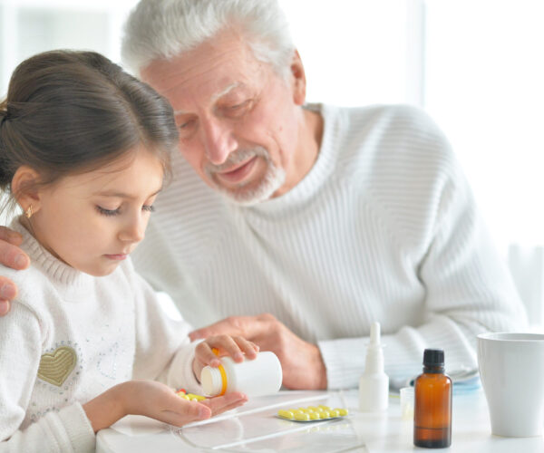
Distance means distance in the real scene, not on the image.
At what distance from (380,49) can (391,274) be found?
2.50 meters

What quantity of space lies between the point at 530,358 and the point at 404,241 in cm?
69

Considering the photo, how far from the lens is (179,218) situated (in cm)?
183

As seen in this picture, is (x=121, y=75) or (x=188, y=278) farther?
(x=188, y=278)

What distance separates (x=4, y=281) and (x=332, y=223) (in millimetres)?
881

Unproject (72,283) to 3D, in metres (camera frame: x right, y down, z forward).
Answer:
(-0.32, 0.09, 1.18)

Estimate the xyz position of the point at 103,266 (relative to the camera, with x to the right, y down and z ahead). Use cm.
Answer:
(-26, 6, 115)

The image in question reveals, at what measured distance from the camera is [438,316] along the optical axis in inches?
64.4

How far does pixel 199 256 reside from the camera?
183 cm

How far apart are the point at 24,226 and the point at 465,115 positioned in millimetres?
2726

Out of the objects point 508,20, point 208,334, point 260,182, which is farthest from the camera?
point 508,20

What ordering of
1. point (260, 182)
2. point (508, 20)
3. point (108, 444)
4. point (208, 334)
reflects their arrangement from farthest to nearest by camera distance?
point (508, 20) → point (260, 182) → point (208, 334) → point (108, 444)

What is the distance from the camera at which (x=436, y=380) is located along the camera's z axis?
1.02 meters

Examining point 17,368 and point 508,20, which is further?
point 508,20

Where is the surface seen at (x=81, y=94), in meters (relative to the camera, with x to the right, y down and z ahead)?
(-0.27, -0.19, 1.08)

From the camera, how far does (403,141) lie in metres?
1.78

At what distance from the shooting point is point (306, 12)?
3936 millimetres

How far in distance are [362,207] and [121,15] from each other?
2726 millimetres

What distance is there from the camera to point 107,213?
43.7 inches

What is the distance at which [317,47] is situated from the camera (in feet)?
12.9

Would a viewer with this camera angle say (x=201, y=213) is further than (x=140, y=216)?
Yes

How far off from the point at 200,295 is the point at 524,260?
1917 millimetres

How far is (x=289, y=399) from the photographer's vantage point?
1.34 meters
